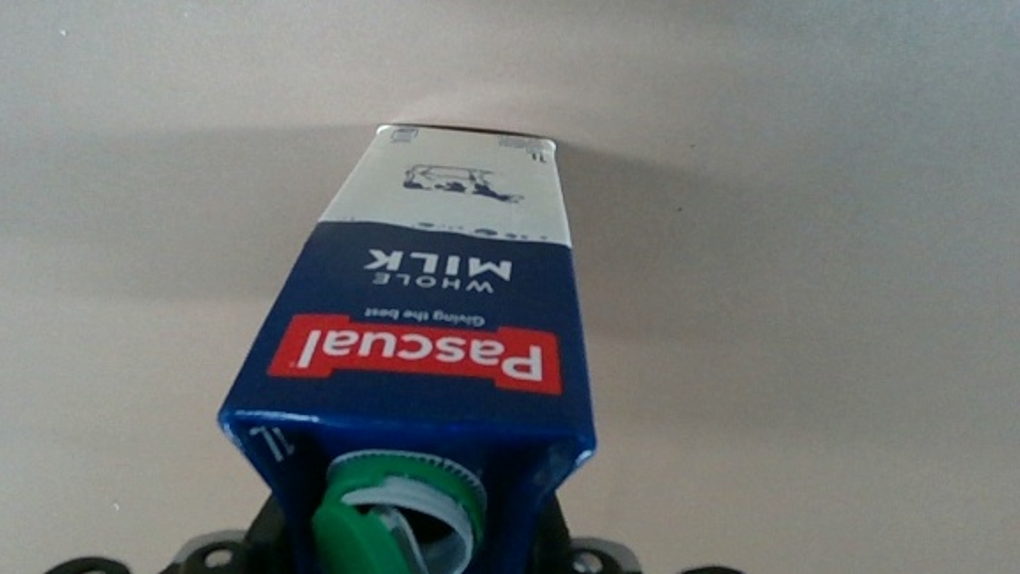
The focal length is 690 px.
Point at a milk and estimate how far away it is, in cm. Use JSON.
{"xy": [440, 366], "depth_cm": 13.1}
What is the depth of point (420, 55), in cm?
27.9
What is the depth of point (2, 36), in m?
0.280
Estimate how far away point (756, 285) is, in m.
0.322
